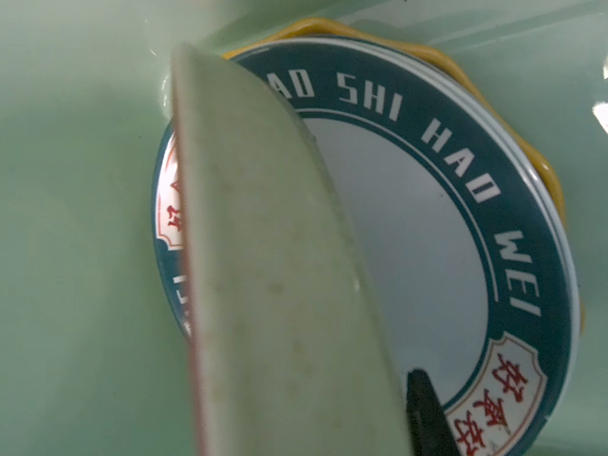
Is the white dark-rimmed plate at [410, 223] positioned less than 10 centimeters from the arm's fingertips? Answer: Yes
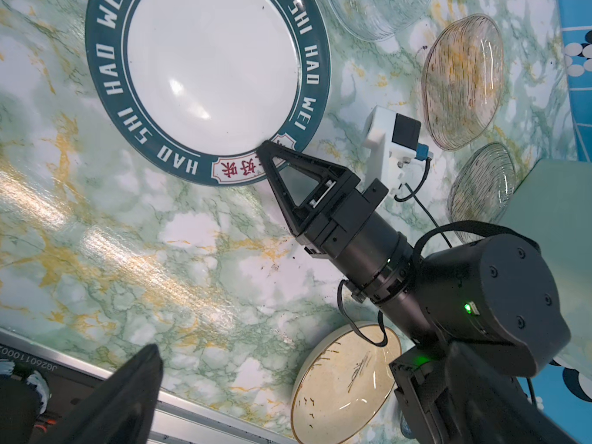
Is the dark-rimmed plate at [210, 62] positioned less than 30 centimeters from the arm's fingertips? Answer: Yes
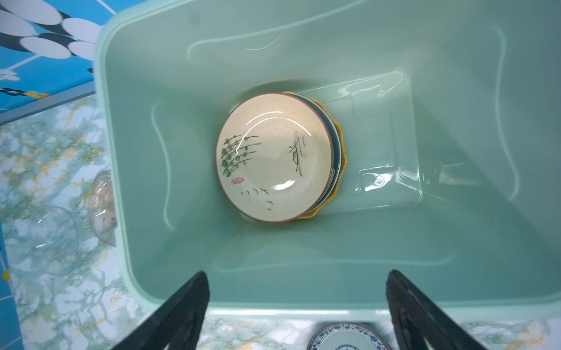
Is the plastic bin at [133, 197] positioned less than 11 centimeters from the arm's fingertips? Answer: No
